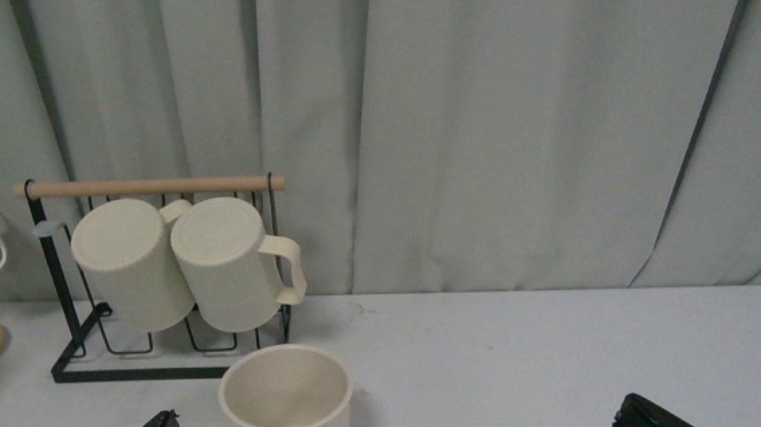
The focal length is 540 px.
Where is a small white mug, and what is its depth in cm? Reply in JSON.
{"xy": [226, 253], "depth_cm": 41.1}
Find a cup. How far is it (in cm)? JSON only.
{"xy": [285, 395], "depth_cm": 43.2}
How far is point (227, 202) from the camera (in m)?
0.440
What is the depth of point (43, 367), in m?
0.532
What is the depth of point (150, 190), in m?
0.471
